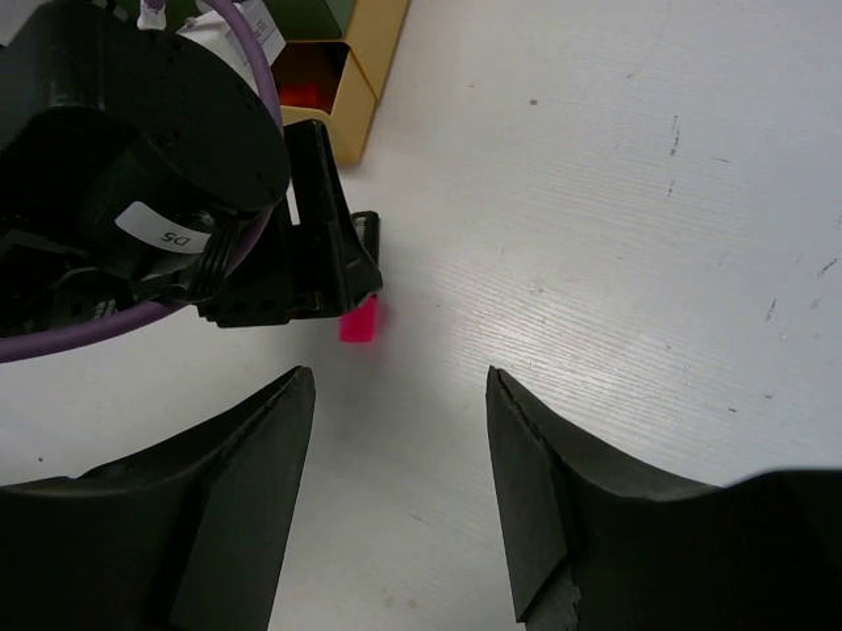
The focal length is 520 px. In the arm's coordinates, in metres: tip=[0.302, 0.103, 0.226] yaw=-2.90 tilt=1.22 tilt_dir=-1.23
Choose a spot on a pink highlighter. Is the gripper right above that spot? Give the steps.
Pink highlighter: pixel (358, 325)
Going straight down, the gripper lands at: (498, 446)
Offset right in the picture ≈ -0.096 m
Offset up in the picture ≈ 0.087 m
Picture right, in the arm's axes = (cos(yaw), sin(yaw)) = (cos(-2.90), sin(-2.90)) = (-0.971, -0.239)
Picture up, in the arm's axes = (-sin(yaw), cos(yaw)) = (0.239, -0.971)
Move = offset right · picture right + offset up · picture up = -0.096 · (-0.971, -0.239) + 0.087 · (0.239, -0.971) = (0.114, -0.062) m
Goal = tip + move = (0.302, 0.103) + (0.114, -0.062) = (0.416, 0.041) m
Distance to move = √(0.114² + (-0.062)²) = 0.130 m
Lined up (within 0.02 m)? 0.130 ≥ 0.02, so no
